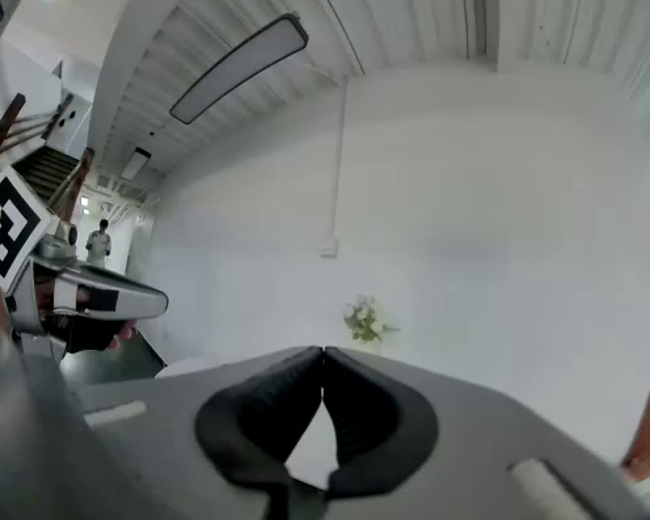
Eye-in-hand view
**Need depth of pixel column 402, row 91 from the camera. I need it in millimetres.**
898 millimetres

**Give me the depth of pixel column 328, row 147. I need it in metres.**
1.069 metres

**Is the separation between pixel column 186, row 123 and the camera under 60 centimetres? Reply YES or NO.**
NO

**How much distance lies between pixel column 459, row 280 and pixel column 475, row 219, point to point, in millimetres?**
254 millimetres

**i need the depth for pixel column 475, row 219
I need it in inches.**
26.0 inches

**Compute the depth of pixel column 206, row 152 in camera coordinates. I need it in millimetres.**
1939 millimetres

